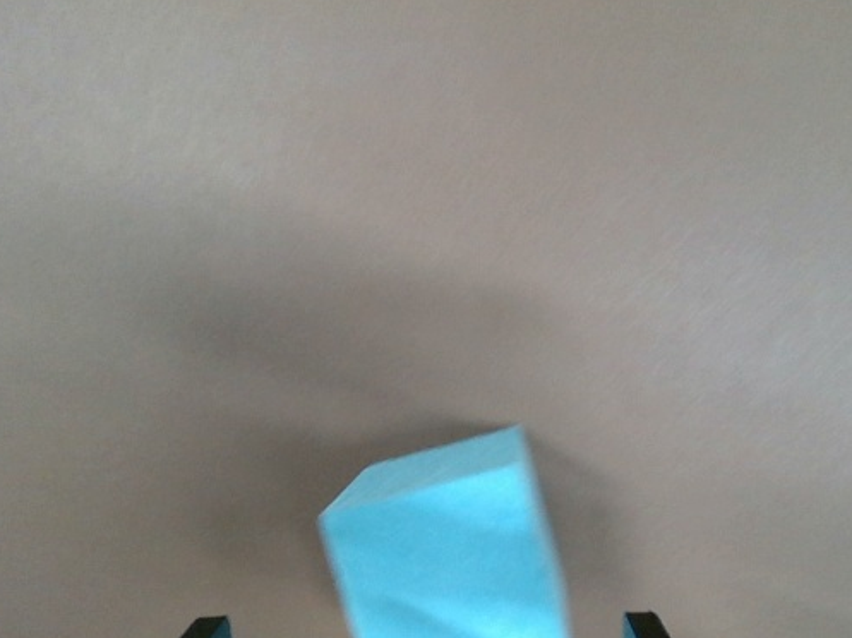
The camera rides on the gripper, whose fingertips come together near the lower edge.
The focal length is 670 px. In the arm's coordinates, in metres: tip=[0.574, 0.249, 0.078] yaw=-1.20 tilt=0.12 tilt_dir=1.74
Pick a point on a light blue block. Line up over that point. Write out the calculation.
Light blue block: at (438, 537)
Spot straight below the gripper: (442, 589)
Offset right in the image ≈ -0.001 m
Offset up in the image ≈ 0.016 m
Image right, in the arm's axes = (cos(yaw), sin(yaw)) = (cos(-1.20), sin(-1.20)) = (0.362, -0.932)
Image up, in the arm's axes = (-sin(yaw), cos(yaw)) = (0.932, 0.362)
Move = offset right × image right + offset up × image up = -0.001 × (0.362, -0.932) + 0.016 × (0.932, 0.362) = (0.015, 0.007) m
Target = tip + move = (0.574, 0.249) + (0.015, 0.007) = (0.589, 0.256) m
Distance to move = √(0.015² + 0.007²) = 0.017 m
Lined up before moving (within 0.02 m)? 0.017 < 0.02, so yes
